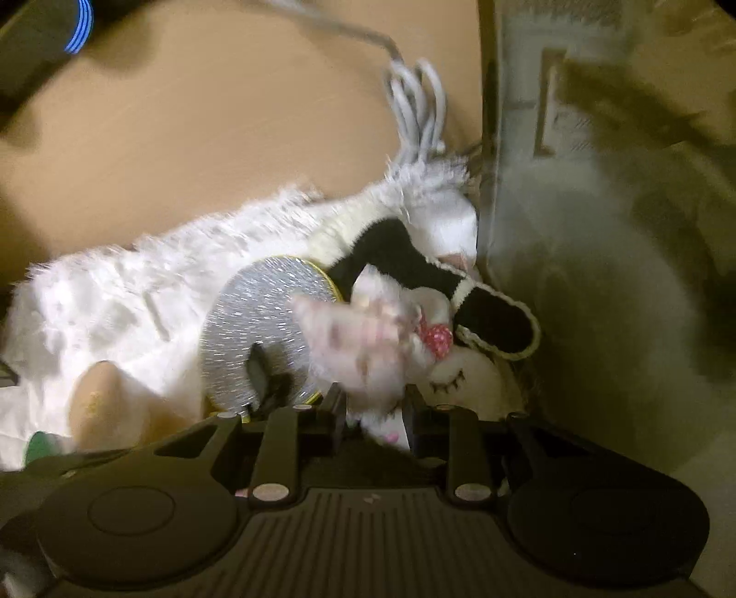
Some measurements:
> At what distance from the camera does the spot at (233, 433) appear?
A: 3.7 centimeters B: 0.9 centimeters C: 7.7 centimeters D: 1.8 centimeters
C: 7.7 centimeters
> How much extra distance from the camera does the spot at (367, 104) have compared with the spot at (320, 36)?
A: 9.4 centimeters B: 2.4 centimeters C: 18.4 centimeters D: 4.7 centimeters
D: 4.7 centimeters
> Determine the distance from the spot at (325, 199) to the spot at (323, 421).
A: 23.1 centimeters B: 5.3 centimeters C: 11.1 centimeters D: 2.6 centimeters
A: 23.1 centimeters
